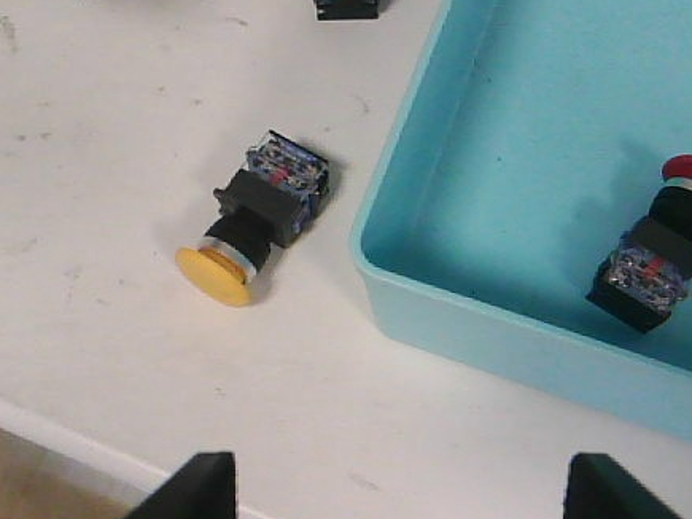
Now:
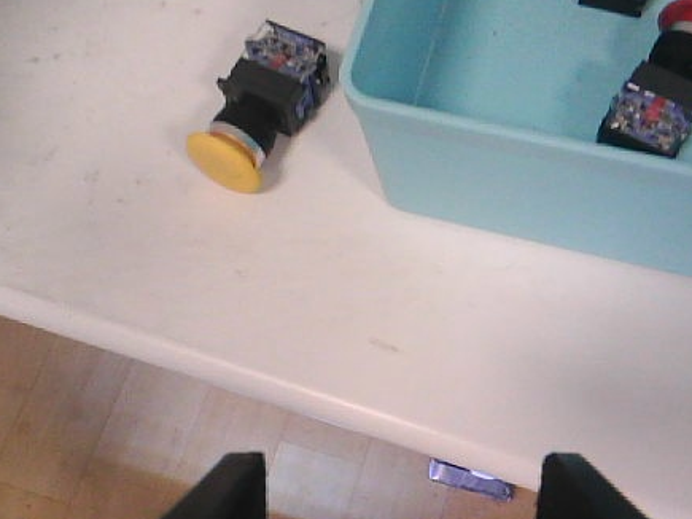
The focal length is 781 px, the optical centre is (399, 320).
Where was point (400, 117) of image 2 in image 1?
[406, 289]
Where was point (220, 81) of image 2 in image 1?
[217, 192]
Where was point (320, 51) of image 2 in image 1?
[323, 169]
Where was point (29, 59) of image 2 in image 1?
[15, 137]
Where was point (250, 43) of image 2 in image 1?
[251, 154]
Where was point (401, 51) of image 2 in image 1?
[407, 188]
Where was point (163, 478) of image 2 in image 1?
[107, 500]
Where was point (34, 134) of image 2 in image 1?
[14, 219]
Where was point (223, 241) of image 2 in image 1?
[205, 354]
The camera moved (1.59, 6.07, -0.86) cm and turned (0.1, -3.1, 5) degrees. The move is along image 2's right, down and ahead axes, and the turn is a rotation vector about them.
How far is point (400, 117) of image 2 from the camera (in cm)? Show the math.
Same point in image 1: (406, 289)
Lens distortion: small
Corrected for the turn = (406, 289) rotated by (-0.1, 3.1, -5) degrees = (446, 288)
Shift in y = 288 - 117 = 171 px
Pixels from centre = 288 - 320 = -32 px
Depth = (focal length * move down - pixels from centre * move ahead) / shift = (781 * 6.07 - (-32) * (-0.86)) / 171 = (4740.67 - 27.52) / 171 = 4713.15 / 171 = 27.6 cm
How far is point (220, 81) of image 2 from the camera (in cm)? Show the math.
Same point in image 1: (217, 192)
Lens distortion: small
Corrected for the turn = (217, 192) rotated by (-0.1, 3.1, -5) degrees = (251, 209)
Shift in y = 209 - 81 = 128 px
Pixels from centre = 209 - 320 = -111 px
Depth = (focal length * move down - pixels from centre * move ahead) / shift = (781 * 6.07 - (-111) * (-0.86)) / 128 = (4740.67 - 95.46) / 128 = 4645.21 / 128 = 36.3 cm
